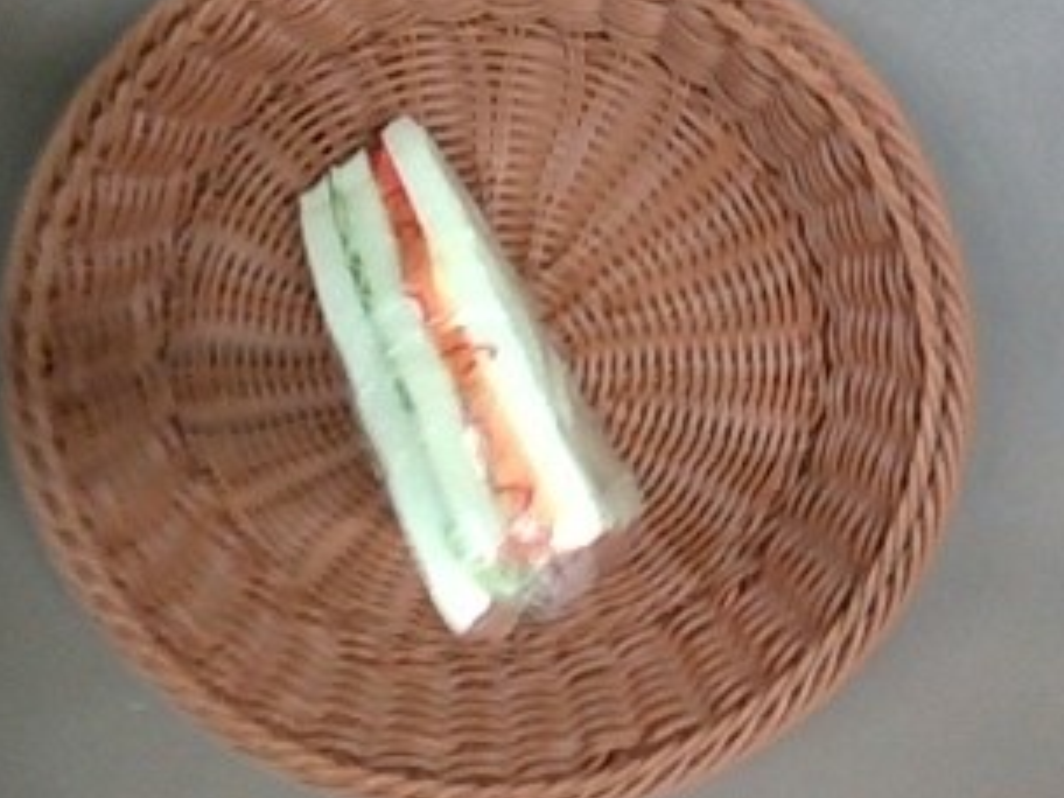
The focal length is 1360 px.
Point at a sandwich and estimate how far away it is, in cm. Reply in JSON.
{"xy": [453, 376], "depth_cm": 36.3}
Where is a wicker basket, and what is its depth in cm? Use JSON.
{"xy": [796, 502], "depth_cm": 45.9}
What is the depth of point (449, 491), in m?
0.352
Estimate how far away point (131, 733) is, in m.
0.498
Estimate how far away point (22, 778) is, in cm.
50.4
